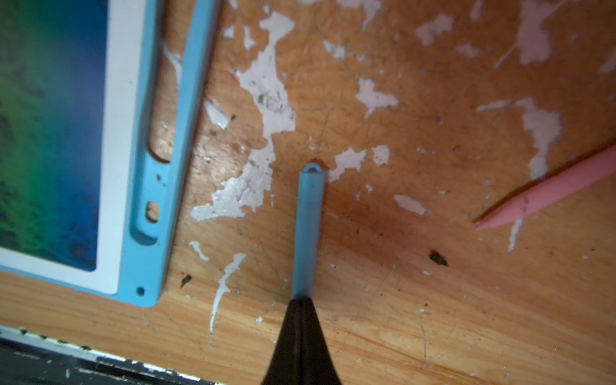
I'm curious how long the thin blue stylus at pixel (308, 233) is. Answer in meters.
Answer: I'd say 0.053 m.
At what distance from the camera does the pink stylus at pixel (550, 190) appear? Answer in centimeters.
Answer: About 7.8 cm.
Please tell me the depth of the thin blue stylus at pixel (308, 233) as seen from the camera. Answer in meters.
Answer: Depth: 0.081 m.
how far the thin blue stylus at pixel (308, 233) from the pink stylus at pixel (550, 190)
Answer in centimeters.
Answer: Somewhere around 8.8 cm.
